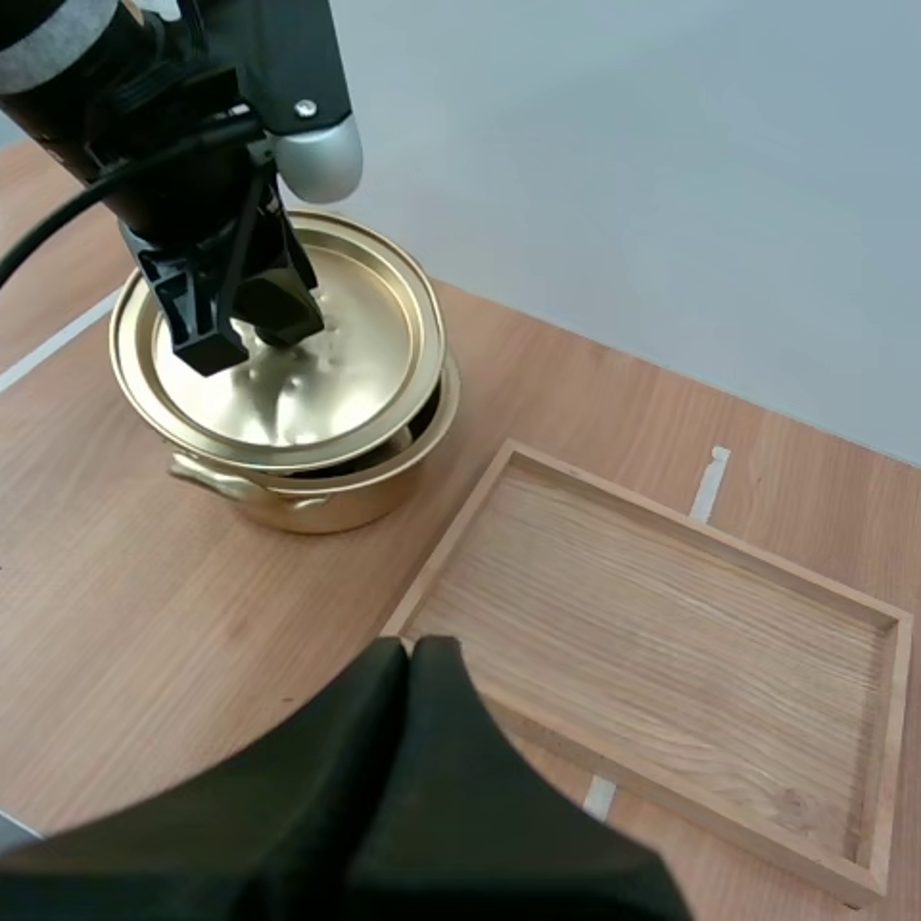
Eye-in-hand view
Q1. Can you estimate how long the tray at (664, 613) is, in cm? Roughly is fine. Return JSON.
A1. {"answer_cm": 26}

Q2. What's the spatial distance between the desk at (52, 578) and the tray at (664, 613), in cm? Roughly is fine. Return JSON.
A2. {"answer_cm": 34}

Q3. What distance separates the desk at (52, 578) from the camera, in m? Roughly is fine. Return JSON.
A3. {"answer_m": 0.40}

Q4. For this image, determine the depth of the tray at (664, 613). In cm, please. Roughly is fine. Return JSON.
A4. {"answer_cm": 42}

